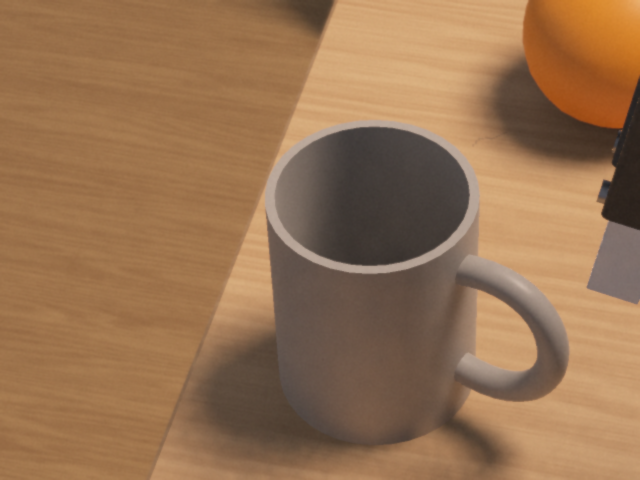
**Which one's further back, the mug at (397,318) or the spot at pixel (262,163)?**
The spot at pixel (262,163).

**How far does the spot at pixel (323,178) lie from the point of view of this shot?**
658 mm.

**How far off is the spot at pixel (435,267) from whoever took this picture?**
611 mm.

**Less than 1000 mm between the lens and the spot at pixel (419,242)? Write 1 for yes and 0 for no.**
1

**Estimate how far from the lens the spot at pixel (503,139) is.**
760 mm.

